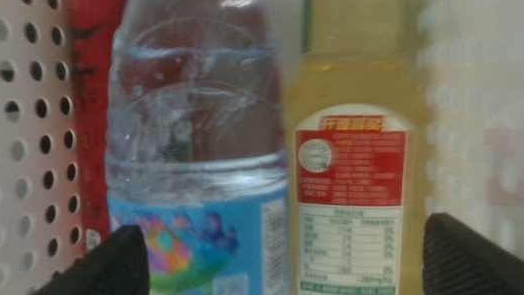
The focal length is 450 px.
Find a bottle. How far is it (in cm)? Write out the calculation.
Pixel: (198, 154)
Endpoints: (107, 140), (283, 137)
Size in the image = √((283 - 107)² + (140 - 137)²) = 176 px
Physical size ≈ 7.2 cm
Depth = focal length × physical size / size in the image = 450 × 7.2 / 176 = 18.4 cm
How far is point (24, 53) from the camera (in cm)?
18.3
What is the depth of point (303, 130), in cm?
21.2
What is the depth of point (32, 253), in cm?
18.5
